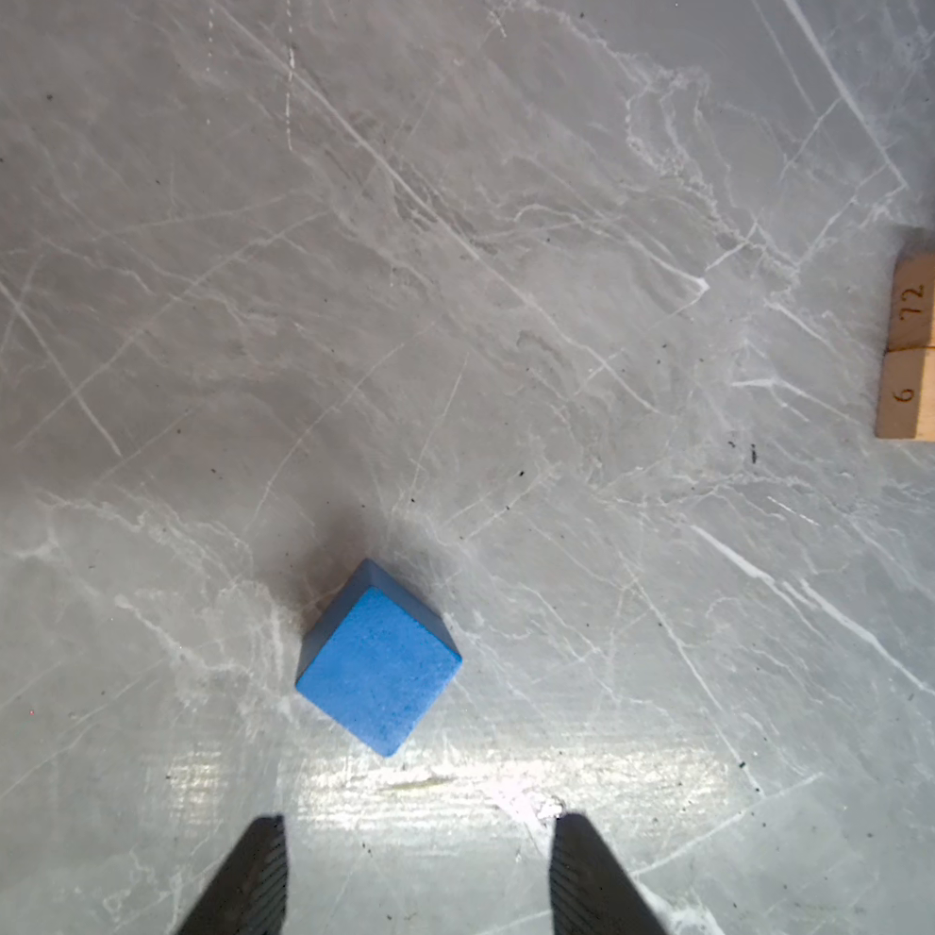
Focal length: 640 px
How far is the dark-blue cube near (377, 657) in front of your fingers, counting only the gripper's forward direction? Roughly is fine. 2 in
